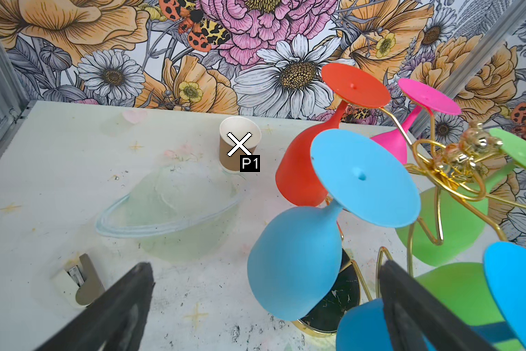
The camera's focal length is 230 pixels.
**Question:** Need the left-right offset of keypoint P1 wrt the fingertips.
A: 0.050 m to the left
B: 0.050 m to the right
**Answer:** A: 0.050 m to the left

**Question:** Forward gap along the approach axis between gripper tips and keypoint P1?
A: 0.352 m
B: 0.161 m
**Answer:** A: 0.352 m

